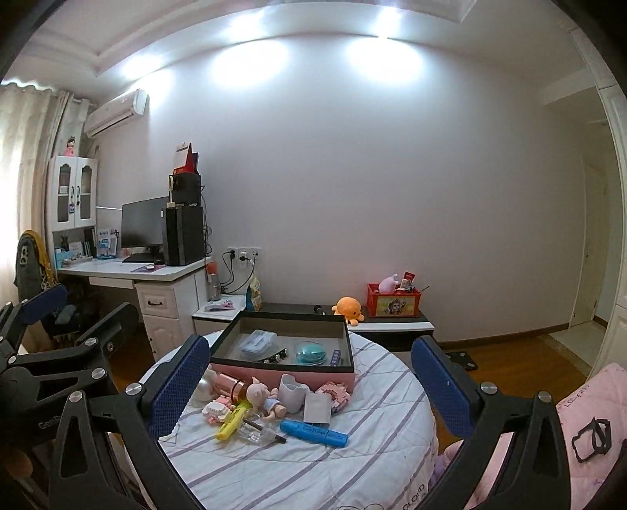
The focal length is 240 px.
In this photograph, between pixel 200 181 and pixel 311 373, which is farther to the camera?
pixel 200 181

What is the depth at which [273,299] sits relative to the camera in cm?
170.2

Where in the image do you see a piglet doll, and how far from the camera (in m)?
[267,399], 0.342 m

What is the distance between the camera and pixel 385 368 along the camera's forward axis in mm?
460

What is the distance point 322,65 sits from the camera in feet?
4.34

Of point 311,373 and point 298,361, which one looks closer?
point 311,373

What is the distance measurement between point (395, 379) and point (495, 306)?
186.3cm

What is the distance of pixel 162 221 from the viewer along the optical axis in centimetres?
128.8

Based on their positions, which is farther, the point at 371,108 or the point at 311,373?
the point at 371,108

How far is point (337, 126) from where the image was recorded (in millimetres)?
1430

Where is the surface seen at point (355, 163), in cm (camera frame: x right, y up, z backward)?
(31.1, 69.9, -147.6)

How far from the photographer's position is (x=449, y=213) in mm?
1494

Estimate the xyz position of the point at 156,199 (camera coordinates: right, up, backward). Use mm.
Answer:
(-1103, 503, -1452)

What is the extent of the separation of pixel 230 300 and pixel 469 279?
178.7cm

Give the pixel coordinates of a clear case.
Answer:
[259,340]

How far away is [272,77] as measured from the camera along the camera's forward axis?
4.488 ft

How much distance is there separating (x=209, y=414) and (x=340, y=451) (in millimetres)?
205

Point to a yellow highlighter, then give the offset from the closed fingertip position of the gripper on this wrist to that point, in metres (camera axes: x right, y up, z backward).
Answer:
(232, 423), offset (-0.112, -0.189, -0.160)

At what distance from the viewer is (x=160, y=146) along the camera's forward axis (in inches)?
60.03

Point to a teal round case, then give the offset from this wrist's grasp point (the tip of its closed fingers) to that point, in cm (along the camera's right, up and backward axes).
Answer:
[310,353], offset (0.4, -13.9, -35.0)

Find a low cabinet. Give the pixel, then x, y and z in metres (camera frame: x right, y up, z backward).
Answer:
(392, 326), at (0.490, -0.335, -1.324)

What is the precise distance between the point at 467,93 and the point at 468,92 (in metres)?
0.03

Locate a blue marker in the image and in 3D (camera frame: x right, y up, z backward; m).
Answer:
[314, 432], at (0.008, -0.236, -0.289)
